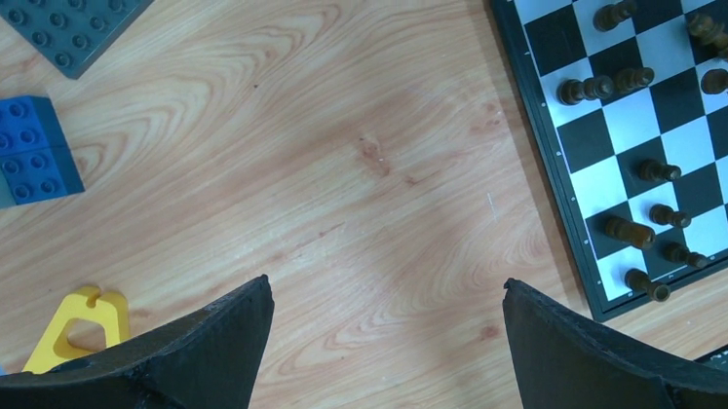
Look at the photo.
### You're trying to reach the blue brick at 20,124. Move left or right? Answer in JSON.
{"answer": "left"}

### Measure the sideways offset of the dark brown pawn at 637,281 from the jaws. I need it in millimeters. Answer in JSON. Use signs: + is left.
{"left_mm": -186}

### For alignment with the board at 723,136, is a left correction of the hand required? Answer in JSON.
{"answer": false}

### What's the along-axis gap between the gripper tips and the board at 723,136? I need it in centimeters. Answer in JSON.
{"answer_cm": 16.9}

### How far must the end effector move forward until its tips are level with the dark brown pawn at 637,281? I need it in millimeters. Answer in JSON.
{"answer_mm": 92}

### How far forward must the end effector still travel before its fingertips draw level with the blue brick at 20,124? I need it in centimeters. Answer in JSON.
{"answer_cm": 13.8}

